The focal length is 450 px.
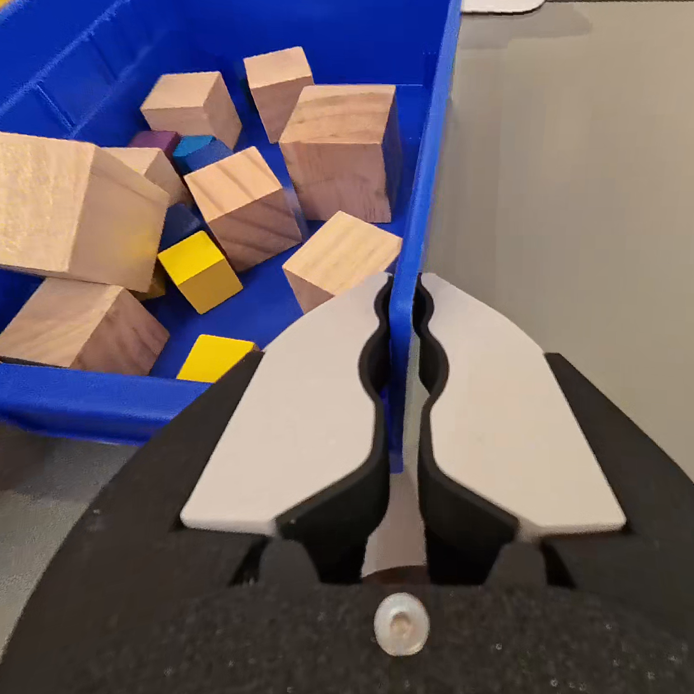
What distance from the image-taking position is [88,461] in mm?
213

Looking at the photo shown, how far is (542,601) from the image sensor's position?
0.168 feet

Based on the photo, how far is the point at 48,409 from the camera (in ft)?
0.528

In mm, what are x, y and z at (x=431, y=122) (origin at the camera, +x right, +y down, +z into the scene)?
(29, -74, 138)

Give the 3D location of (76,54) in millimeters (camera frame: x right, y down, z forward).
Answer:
(-138, -156, 248)

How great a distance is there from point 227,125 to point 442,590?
1.013 ft

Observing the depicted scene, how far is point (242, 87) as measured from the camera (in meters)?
0.310

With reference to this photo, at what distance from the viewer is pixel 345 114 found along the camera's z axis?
217mm

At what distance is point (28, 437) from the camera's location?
0.224 m

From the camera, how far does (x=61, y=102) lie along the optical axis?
0.801 ft

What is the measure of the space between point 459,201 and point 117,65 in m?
0.215

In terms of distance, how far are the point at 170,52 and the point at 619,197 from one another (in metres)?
0.304

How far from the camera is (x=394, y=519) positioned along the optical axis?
0.177 meters

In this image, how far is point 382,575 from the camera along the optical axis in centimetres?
16.9

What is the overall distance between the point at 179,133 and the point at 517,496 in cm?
29.5

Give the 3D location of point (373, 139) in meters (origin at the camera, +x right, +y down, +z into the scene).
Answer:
(0.015, -0.099, 0.204)
